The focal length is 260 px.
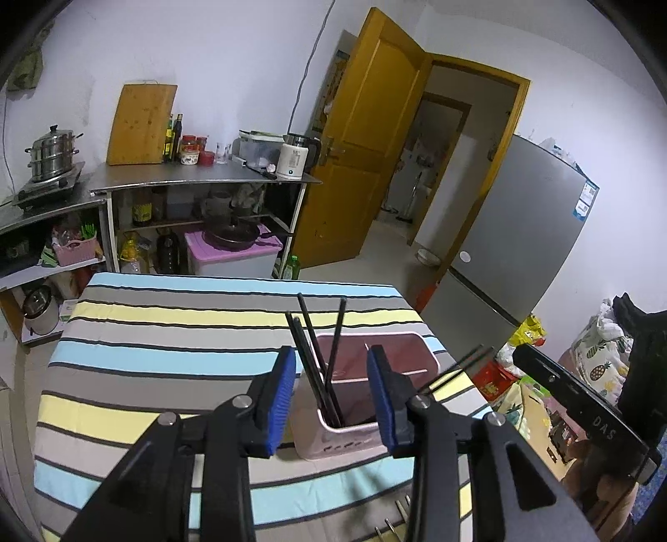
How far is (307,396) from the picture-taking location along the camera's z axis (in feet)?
0.820

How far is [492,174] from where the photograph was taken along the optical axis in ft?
4.102

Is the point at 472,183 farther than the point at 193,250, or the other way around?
the point at 472,183

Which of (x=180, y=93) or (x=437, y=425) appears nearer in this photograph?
(x=437, y=425)

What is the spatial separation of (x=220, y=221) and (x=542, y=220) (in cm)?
161.8

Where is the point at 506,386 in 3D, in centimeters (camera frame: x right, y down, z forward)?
(101.2, 57.4, 113.7)

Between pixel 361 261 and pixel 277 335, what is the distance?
6.531ft

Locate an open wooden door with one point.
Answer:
[359, 146]

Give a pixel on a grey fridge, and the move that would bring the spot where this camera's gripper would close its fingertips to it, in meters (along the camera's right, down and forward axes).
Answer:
(521, 250), offset (0.860, -0.196, 0.778)

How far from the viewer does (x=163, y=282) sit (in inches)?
17.19

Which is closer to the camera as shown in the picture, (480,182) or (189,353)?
(189,353)

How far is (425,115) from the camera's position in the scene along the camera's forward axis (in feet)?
9.407

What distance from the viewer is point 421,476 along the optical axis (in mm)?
49

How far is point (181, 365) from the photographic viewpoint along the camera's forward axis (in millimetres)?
304

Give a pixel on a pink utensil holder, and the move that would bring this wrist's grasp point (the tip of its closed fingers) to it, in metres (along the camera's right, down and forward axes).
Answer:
[413,346], offset (0.105, 0.041, 0.176)

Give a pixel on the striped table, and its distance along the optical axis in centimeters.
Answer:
(166, 334), 33.7 centimeters

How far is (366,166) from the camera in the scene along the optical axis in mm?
1686

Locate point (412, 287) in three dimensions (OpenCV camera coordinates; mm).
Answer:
(752, 3, 2260)

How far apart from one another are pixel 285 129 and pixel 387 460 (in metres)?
1.776

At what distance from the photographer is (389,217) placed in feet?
11.995

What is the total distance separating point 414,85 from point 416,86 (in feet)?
0.117

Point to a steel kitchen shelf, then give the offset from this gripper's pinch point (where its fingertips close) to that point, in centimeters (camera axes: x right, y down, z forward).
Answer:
(200, 179), offset (-54.3, -48.4, 78.3)
